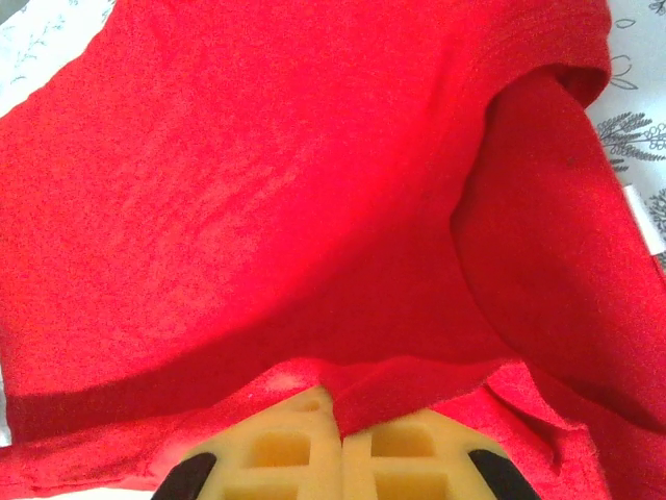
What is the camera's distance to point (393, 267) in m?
0.22

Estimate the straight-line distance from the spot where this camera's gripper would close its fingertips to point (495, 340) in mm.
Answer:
119

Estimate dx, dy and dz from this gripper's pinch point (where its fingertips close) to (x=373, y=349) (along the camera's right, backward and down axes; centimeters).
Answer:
(1.9, -12.7, 1.8)

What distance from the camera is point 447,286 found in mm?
201

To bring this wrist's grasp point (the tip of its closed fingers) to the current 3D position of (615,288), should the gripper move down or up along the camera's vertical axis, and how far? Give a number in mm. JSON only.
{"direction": "up", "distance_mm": 21}

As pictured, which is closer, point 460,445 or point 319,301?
point 460,445

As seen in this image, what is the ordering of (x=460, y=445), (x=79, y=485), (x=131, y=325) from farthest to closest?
(x=79, y=485) → (x=131, y=325) → (x=460, y=445)

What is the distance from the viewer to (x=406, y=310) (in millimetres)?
214

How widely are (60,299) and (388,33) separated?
0.37m

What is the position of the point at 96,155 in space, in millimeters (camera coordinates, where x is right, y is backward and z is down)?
(-199, -334, -78)

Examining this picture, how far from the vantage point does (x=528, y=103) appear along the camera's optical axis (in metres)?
0.15

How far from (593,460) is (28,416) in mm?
514

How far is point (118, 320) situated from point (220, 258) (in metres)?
0.13

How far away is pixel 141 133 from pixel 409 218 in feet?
0.72

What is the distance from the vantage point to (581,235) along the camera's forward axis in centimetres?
15.5

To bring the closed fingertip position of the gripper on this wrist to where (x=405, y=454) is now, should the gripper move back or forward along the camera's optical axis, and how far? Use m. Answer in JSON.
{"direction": "back", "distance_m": 0.020}

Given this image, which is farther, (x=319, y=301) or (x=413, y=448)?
(x=319, y=301)

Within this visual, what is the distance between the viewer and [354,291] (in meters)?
0.23

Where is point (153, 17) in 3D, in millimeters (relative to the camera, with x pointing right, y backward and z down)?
(-127, -279, -162)

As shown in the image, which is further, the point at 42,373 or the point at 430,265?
the point at 42,373

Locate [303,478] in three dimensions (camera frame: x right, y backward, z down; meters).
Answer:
(-0.005, -0.061, 0.034)

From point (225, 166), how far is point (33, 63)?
0.870 feet

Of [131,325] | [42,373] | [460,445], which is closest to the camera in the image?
[460,445]

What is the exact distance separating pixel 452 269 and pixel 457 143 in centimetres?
6.0

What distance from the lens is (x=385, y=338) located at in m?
0.22

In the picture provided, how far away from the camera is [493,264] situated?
0.18m

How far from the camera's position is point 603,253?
0.493 ft
